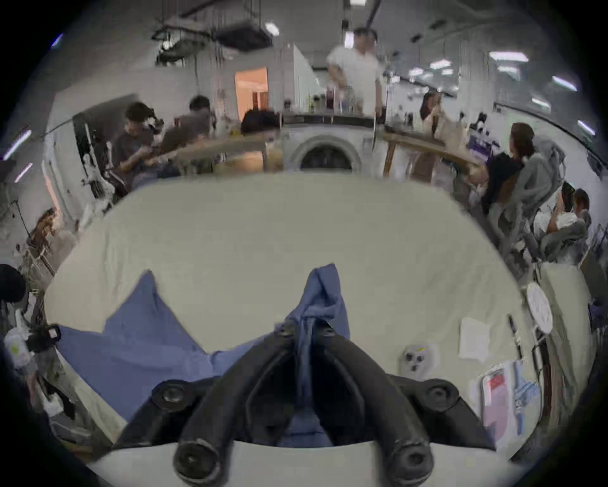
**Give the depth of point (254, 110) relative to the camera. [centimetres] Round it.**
90

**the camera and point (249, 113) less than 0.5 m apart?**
no

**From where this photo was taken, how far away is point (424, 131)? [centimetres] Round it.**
123

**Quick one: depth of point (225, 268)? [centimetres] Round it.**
39

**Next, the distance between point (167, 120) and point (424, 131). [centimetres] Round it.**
571

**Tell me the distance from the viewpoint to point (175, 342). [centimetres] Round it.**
24

